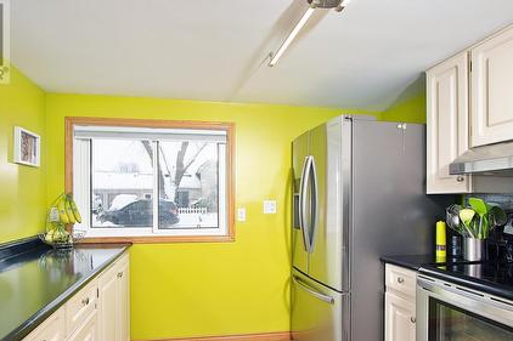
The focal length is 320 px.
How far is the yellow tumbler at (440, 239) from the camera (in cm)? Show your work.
Edges: (440, 220), (440, 263)
True size ~ 27.4 cm
Size in the image = 263 - 220 = 43 px
Distance = focal length * true size / size in the image = 320 * 27.4 / 43 = 203.9 cm
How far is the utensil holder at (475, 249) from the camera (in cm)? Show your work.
Edges: (473, 237), (473, 262)
True size ~ 15.3 cm
Size in the image = 262 - 237 = 25 px
Distance = focal length * true size / size in the image = 320 * 15.3 / 25 = 195.8 cm
